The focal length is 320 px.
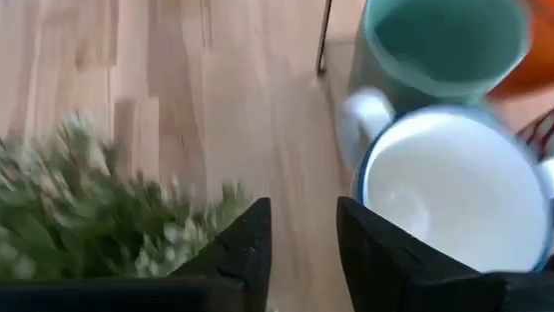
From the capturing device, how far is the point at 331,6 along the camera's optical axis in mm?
350

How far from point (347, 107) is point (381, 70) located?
0.087 feet

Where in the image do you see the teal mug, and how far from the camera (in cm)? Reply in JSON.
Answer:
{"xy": [440, 29], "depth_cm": 22.4}

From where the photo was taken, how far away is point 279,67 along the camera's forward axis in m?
0.33

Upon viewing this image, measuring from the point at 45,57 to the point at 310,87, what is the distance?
28.2 cm

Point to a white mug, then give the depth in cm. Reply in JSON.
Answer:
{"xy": [455, 189], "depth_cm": 14.3}

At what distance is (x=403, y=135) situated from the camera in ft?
0.49

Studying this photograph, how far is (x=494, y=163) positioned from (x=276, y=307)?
201mm

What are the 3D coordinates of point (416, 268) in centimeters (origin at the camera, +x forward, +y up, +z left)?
(6.2, -2.1, -2.7)

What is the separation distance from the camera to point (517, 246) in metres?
0.14

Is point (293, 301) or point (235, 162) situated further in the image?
point (235, 162)

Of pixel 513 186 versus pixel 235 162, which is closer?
pixel 513 186

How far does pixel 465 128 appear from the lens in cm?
14.8

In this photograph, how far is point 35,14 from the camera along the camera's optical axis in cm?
35.4

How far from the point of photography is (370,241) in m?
0.08

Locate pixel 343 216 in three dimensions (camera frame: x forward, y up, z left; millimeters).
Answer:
(95, -18, -20)

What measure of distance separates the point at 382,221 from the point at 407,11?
0.19 m

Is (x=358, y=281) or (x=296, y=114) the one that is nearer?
(x=358, y=281)

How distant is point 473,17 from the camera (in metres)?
0.20
